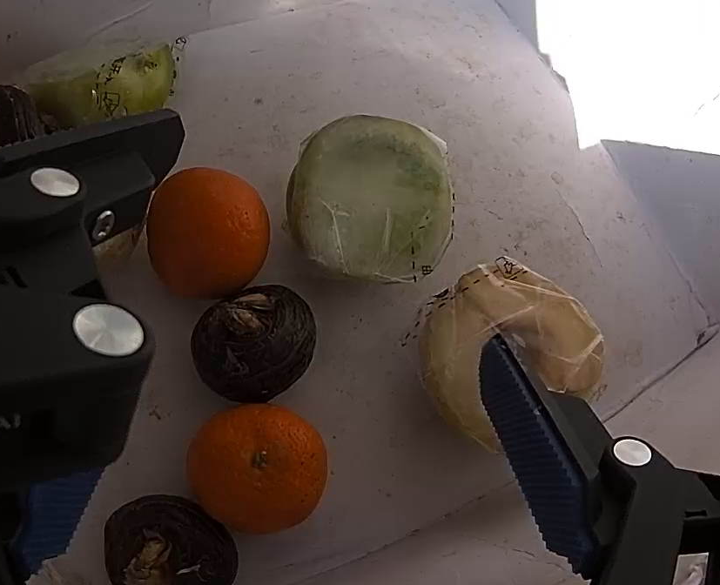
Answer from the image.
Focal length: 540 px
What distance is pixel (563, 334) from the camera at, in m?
Approximately 0.168m.
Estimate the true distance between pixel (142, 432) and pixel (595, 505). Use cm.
Approximately 14.5cm.
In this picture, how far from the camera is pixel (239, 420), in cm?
Approximately 14.9cm.
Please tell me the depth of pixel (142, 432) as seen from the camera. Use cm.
Approximately 16.8cm.
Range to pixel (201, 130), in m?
Approximately 0.212m.
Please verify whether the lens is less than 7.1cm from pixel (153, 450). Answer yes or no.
No.
